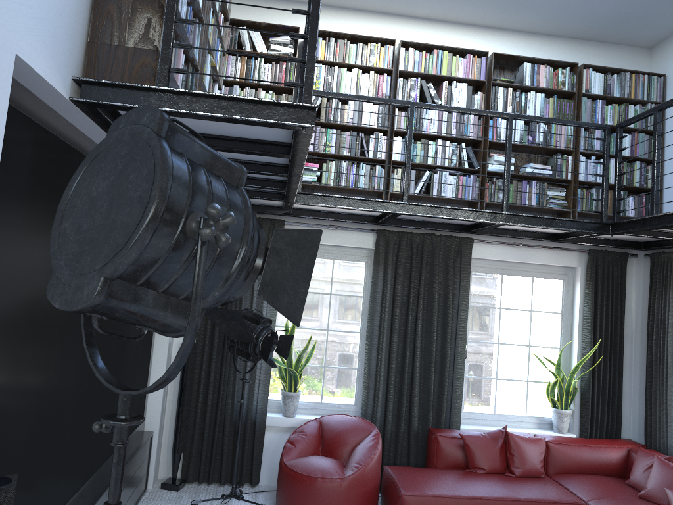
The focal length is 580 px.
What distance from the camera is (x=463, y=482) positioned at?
4567 millimetres

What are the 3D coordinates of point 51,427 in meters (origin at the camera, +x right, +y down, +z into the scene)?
(-1.32, 0.92, 2.71)

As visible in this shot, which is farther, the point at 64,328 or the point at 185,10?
the point at 185,10

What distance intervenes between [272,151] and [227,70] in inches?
104

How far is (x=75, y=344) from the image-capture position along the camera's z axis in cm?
293

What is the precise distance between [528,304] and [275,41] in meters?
3.52

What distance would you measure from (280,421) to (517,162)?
3.35 meters

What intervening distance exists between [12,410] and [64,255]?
1.62 m

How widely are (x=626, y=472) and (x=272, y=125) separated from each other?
15.6 ft

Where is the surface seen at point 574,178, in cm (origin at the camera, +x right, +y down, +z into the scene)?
(228, -48, 557)

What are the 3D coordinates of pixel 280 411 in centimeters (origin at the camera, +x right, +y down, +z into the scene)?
(-52, 169, 542)

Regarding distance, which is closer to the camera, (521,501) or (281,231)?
(281,231)

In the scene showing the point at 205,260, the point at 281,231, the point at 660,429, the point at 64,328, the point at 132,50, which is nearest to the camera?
the point at 205,260

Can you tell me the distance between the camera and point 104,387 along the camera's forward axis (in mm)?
3543

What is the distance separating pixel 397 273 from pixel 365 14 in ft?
8.38

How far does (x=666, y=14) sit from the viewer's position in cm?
531

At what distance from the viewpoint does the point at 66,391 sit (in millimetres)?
2871

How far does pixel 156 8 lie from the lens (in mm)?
2386

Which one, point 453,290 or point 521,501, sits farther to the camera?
point 453,290

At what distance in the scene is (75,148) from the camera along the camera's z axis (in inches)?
105

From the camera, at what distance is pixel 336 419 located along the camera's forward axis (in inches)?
198

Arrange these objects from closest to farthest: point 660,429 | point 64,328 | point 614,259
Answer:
point 64,328 < point 660,429 < point 614,259

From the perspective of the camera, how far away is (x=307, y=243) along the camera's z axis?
48.2 inches
